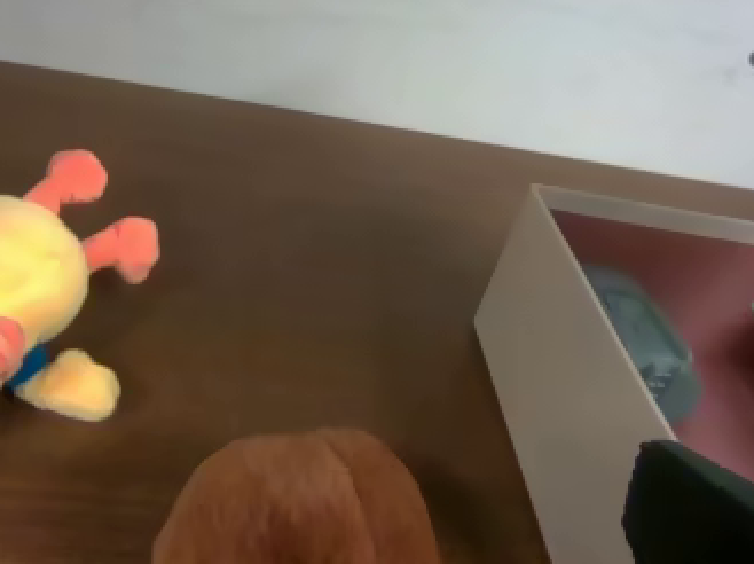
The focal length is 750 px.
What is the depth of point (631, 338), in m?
0.313
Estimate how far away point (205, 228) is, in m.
0.450
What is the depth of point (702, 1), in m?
0.592
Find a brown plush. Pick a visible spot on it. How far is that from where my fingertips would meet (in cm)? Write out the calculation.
Where the fingertips would meet: at (275, 485), depth ≈ 9.5 cm
Brown plush: at (296, 549), depth ≈ 18.8 cm
Ahead = object depth − fingertip depth = 18.8 − 9.5 = 9.3 cm
Right of the fingertips ≈ 0.5 cm
Down from the fingertips ≈ 4.9 cm
Straight-line distance = √(ahead² + right² + down²) = √(9.3² + 0.5² + 4.9²) = 10.5 cm
